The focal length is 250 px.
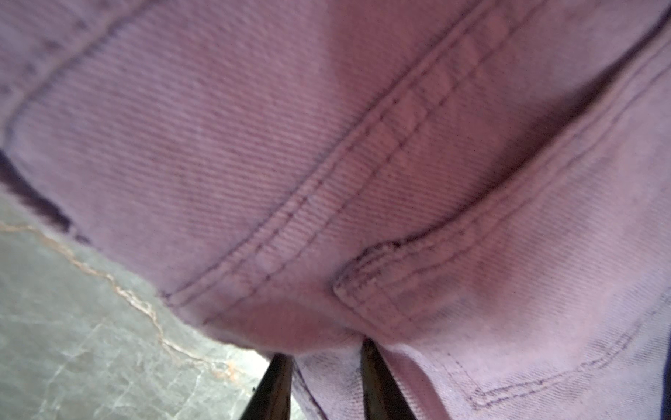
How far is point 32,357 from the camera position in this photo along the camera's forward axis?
0.08 m

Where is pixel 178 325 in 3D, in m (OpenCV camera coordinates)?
(-0.056, 0.039, 0.087)

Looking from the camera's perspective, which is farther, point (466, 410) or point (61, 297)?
point (466, 410)

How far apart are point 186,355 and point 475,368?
11.4 cm

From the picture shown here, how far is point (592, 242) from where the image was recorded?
3.57 inches

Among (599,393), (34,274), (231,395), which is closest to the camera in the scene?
(34,274)

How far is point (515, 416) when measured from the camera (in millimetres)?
124

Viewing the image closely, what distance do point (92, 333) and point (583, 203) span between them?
0.17m

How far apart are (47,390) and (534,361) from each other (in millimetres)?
187

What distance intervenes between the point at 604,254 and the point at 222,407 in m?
0.16

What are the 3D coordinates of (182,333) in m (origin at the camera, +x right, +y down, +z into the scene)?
(-0.056, 0.042, 0.088)

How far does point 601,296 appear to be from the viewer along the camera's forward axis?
10.2 cm

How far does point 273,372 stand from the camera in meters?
0.08

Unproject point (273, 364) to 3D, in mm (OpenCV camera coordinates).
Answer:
(-20, 47, 79)

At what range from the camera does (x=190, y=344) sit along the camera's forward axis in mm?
90

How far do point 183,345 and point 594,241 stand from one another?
15.2cm

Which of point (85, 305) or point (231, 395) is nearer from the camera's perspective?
point (85, 305)

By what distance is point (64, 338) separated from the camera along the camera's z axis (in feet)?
0.26

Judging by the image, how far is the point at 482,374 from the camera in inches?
4.17

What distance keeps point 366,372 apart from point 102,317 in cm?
9.0

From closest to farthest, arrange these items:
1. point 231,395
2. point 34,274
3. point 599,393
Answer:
point 34,274, point 231,395, point 599,393

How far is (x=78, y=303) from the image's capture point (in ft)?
0.26

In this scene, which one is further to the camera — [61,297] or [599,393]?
[599,393]
